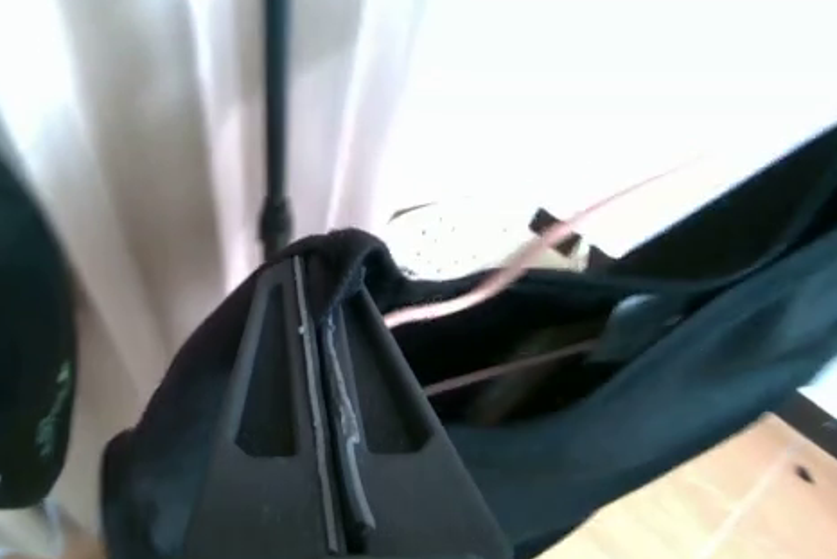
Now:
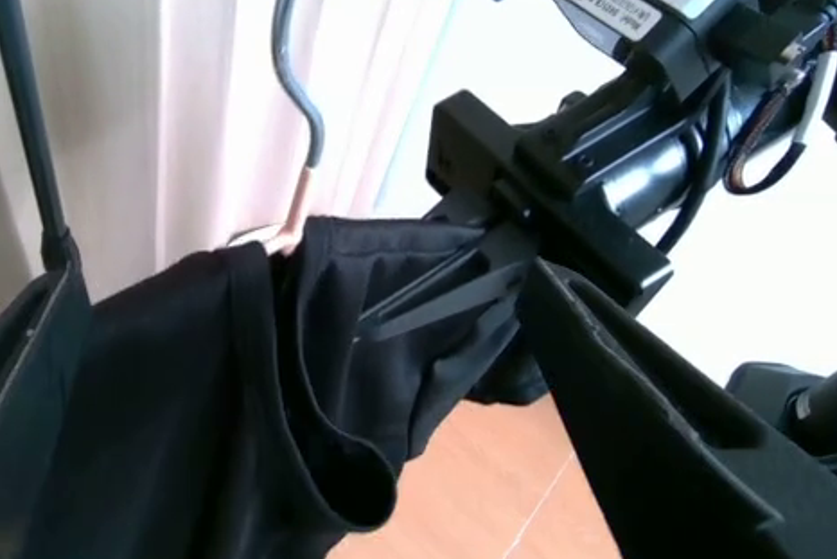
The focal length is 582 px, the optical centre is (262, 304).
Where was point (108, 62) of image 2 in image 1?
[318, 31]
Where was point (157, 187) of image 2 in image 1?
[339, 161]
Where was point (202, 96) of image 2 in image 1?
[395, 65]
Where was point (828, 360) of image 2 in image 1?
out of view
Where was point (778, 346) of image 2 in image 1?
out of view
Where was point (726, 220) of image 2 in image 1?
out of view
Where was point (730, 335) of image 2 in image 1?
out of view
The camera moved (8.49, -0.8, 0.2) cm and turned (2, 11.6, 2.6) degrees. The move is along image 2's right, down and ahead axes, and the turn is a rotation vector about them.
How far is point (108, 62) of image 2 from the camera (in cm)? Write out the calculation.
In image 1: (318, 31)
Lens distortion: small
Without the rotation = (318, 31) rotated by (-2, -11.6, -2.6) degrees = (188, 55)
Parallax in x = 188 - 108 = 80 px
Pixels from centre = 188 - 262 = -74 px
Depth = (focal length * move right - pixels from centre * move ahead) / parallax = (582 * 8.49 - (-74) * 0.2) / 80 = (4941.18 - (-14.8)) / 80 = 4955.98 / 80 = 61.9 cm
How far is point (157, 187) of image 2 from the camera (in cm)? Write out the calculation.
In image 1: (339, 161)
Lens distortion: small
Without the rotation = (339, 161) rotated by (-2, -11.6, -2.6) degrees = (215, 182)
Parallax in x = 215 - 157 = 58 px
Pixels from centre = 215 - 262 = -47 px
Depth = (focal length * move right - pixels from centre * move ahead) / parallax = (582 * 8.49 - (-47) * 0.2) / 58 = (4941.18 - (-9.4)) / 58 = 4950.58 / 58 = 85.4 cm
